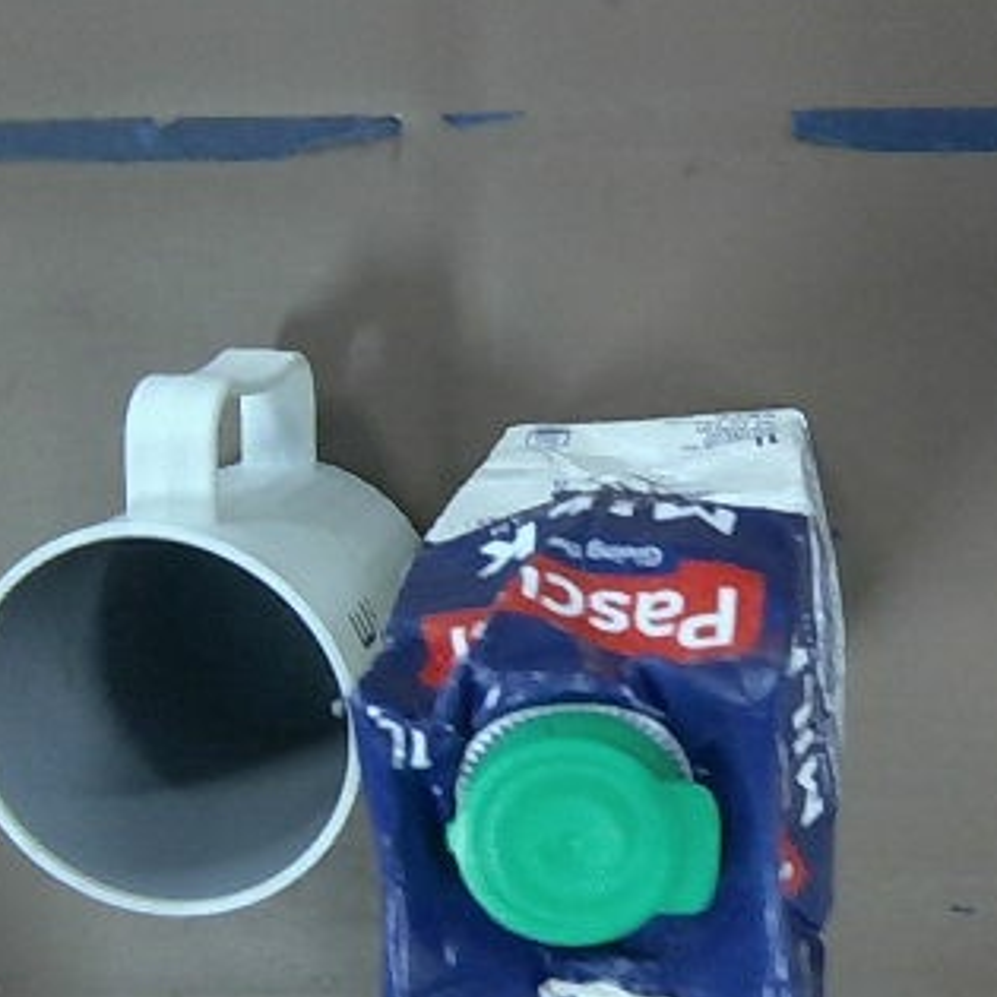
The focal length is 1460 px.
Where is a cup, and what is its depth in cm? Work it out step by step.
Position in the image: (153, 694)
Opposite edges: (48, 872), (339, 470)
Apparent span = √((339 − 48)² + (872 − 470)²) = 496 px
Real span ≈ 11.5 cm
Distance = focal length × real span / apparent span = 1460 × 11.5 / 496 = 33.9 cm
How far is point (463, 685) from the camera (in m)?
0.20
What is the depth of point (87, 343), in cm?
36.3
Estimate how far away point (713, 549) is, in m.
0.23
